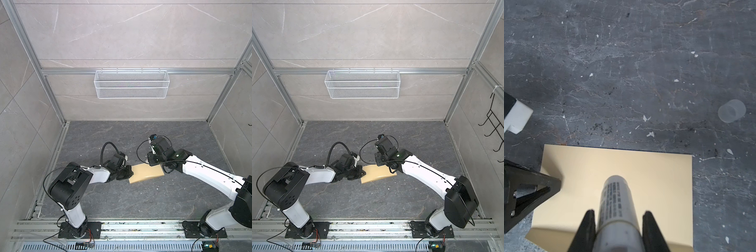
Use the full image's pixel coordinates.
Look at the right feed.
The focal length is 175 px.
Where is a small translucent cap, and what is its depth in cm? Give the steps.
Location: (731, 110)
Opposite edges: (726, 102), (737, 119)
Span in the image = sqrt((737 - 726)^2 + (119 - 102)^2) = 20 px
Actual span ≈ 2.8 cm
Depth = focal length * actual span / span in the image = 175 * 2.8 / 20 = 24.5 cm
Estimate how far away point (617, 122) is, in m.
0.27
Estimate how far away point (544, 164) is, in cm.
26.4
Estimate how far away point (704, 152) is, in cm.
24.8
